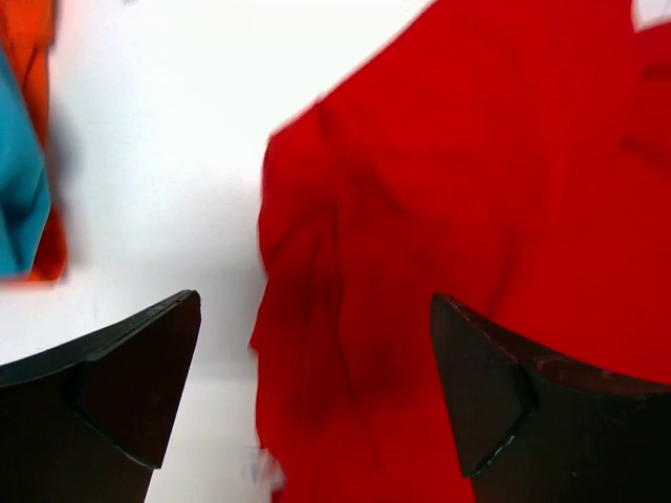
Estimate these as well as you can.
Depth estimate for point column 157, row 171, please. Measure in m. 0.231 metres
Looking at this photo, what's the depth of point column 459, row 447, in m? 0.116 metres
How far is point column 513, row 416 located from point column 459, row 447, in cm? 4.2 centimetres
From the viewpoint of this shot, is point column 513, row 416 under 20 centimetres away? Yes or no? yes
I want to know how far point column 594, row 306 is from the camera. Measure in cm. 21.8 centimetres
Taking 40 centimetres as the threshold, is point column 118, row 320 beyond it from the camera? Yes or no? no
